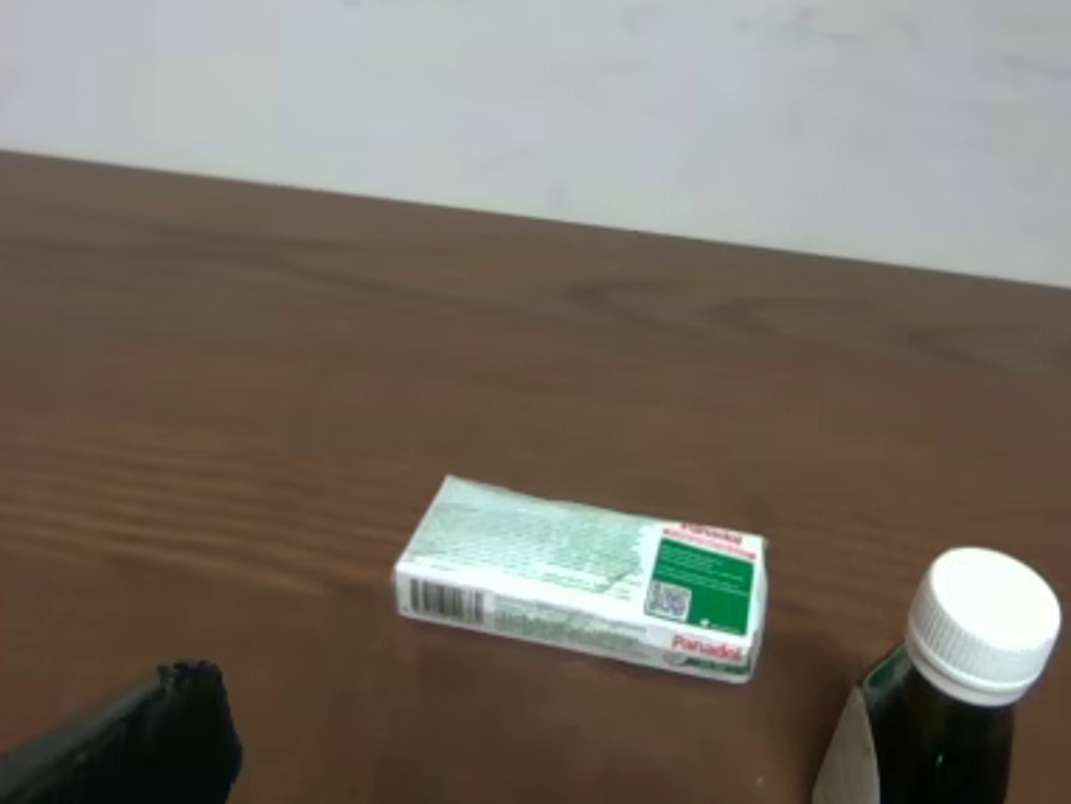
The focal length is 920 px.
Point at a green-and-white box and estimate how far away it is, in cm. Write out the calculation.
Pixel: (566, 574)
Edges: (409, 546), (763, 612)
Apparent size = sqrt((763 - 409)^2 + (612 - 546)^2) = 360 px
Physical size: about 12.2 cm
Depth = focal length * physical size / apparent size = 920 * 12.2 / 360 = 31.2 cm
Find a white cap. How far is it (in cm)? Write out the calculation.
Pixel: (985, 619)
Edges: (947, 693), (1014, 560)
Apparent size = sqrt((1014 - 947)^2 + (693 - 560)^2) = 149 px
Physical size: about 3.3 cm
Depth = focal length * physical size / apparent size = 920 * 3.3 / 149 = 20.4 cm
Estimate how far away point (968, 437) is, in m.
0.458
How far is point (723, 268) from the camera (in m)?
0.591
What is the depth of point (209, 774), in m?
0.091
